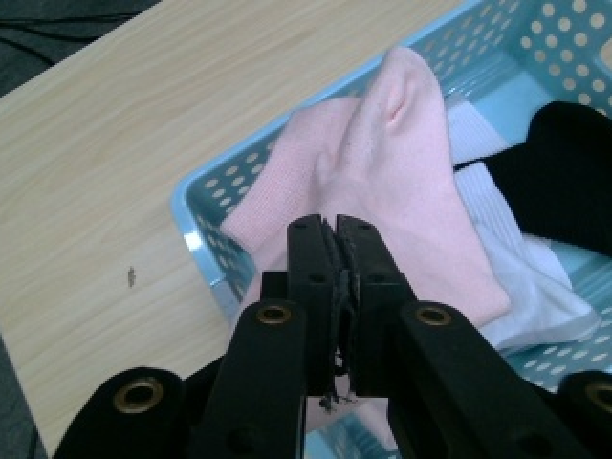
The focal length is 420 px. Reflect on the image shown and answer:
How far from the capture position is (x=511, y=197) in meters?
0.280

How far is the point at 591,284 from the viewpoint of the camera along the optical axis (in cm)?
28.9

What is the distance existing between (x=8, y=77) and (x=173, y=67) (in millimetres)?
1101

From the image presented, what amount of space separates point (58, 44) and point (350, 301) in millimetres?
1395

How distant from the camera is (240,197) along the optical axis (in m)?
0.295

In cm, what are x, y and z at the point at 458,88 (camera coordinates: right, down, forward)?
(12.0, -11.1, 33.1)

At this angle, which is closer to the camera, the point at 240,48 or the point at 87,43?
the point at 240,48

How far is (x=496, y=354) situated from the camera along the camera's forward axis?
64 millimetres

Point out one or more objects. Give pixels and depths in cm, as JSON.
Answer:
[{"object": "blue basket", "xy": [203, 205], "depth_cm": 26.7}, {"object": "pink sock", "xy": [385, 192], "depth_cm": 14.6}]

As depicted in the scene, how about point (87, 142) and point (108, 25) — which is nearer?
point (87, 142)

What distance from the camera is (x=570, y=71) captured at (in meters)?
0.300

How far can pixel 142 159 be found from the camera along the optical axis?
344mm

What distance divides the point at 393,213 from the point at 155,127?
0.891ft

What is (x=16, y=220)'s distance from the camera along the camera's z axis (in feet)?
1.111

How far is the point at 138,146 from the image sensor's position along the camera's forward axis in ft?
1.138

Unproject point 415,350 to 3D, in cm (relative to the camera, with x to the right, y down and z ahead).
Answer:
(1.8, 1.9, 6.7)

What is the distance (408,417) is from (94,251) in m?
0.315

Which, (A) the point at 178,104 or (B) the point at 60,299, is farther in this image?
(A) the point at 178,104
